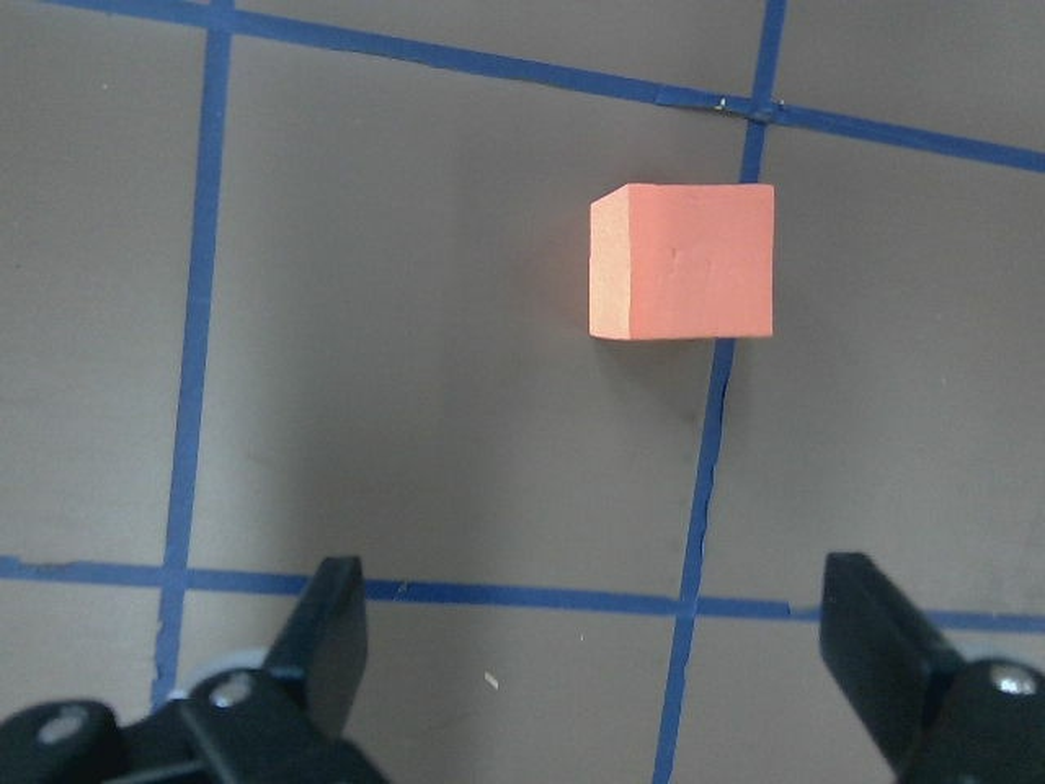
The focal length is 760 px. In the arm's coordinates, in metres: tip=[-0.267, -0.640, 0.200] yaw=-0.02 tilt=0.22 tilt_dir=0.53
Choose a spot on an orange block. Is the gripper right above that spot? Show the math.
Orange block: pixel (680, 268)
Spot straight below the gripper: (491, 435)
Offset right in the image ~ 0.070 m
Offset up in the image ~ 0.071 m
Image right, in the arm's axes = (cos(yaw), sin(yaw)) = (cos(-0.02), sin(-0.02)) = (1.000, -0.020)
Image up, in the arm's axes = (-sin(yaw), cos(yaw)) = (0.020, 1.000)
Move = offset right * image right + offset up * image up = 0.070 * (1.000, -0.020) + 0.071 * (0.020, 1.000) = (0.071, 0.070) m
Target = tip + move = (-0.267, -0.640) + (0.071, 0.070) = (-0.196, -0.570) m
Distance to move = sqrt(0.071**2 + 0.070**2) = 0.100 m
Lined up (within 0.02 m)? 0.100 >= 0.02, so no
